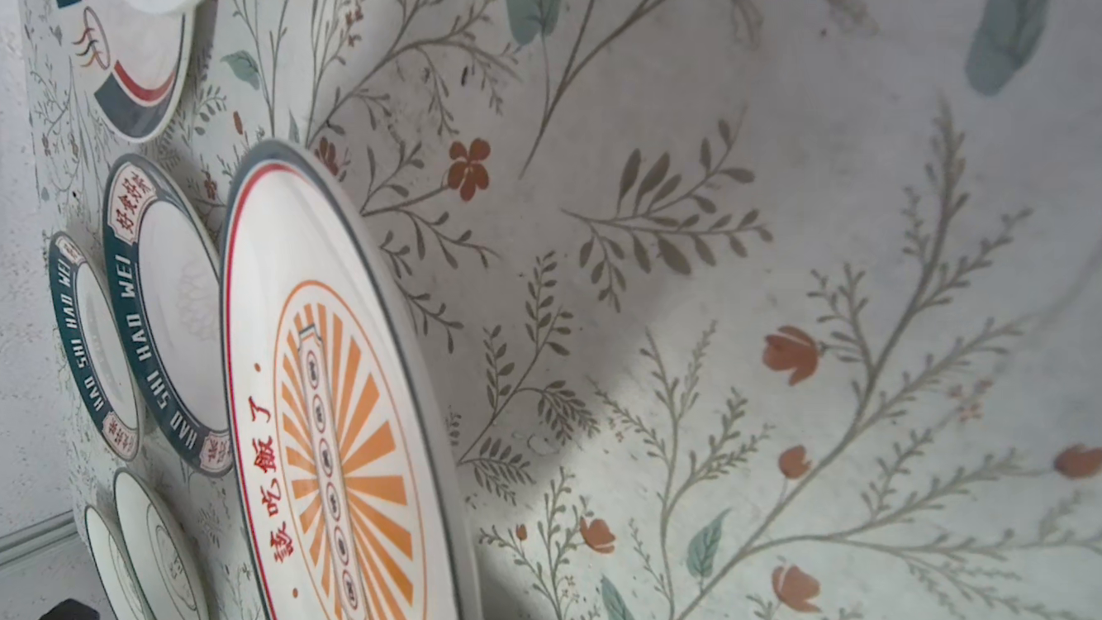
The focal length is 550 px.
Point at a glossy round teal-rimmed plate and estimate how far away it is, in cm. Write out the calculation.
Location: (159, 248)
Edges: (144, 159), (196, 467)
Size in pixels = sqrt((196 - 144)^2 + (467 - 159)^2) = 312 px
Physical size: about 18.2 cm
Distance from the camera = focal length * physical size / size in pixels = 550 * 18.2 / 312 = 32.1 cm
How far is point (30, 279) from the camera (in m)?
0.62
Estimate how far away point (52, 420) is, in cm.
76.6
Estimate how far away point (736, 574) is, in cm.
15.3
